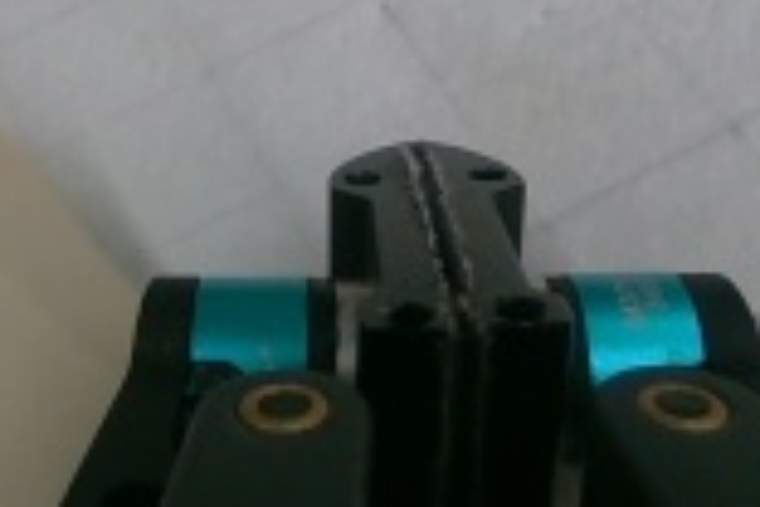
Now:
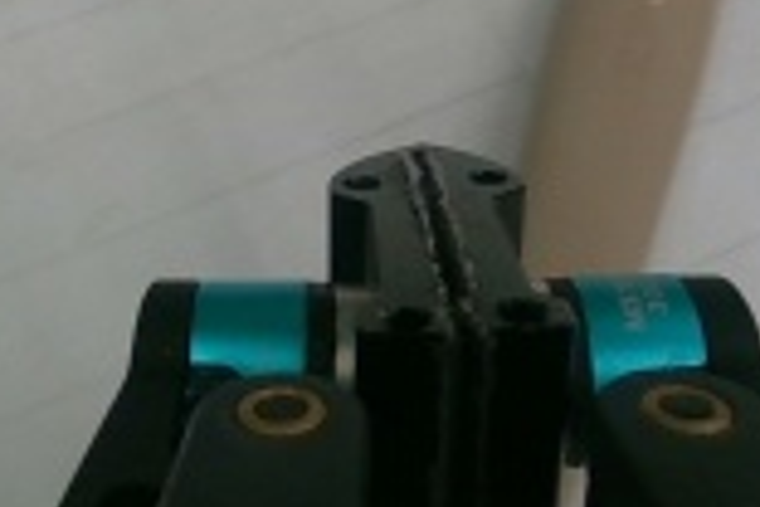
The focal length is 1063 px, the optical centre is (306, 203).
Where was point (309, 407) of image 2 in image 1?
on the gripper
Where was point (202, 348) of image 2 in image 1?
on the gripper
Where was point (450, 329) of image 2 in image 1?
on the gripper
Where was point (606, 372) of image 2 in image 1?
on the gripper
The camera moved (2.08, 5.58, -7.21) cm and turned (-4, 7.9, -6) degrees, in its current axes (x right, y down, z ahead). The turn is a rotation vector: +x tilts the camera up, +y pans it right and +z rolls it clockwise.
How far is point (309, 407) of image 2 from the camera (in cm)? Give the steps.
Same point in image 1: it moves with the camera, so can't triangulate
Depth by eye ≈ 6.8 cm
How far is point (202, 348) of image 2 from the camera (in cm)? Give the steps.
Same point in image 1: it moves with the camera, so can't triangulate
Depth by eye ≈ 7.9 cm
